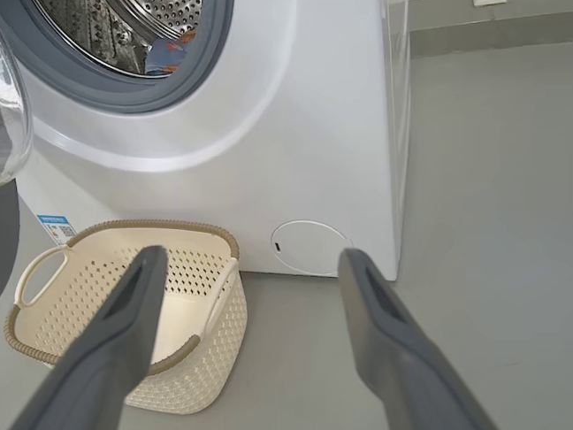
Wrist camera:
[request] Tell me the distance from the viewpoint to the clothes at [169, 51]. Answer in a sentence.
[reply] The camera is 583 mm from the clothes at [169, 51].
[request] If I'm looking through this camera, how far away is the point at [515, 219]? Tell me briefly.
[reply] Looks like 647 mm.
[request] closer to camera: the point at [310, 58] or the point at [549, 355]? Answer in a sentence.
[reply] That's the point at [310, 58].
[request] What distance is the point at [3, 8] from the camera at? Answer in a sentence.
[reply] It's about 456 mm away.
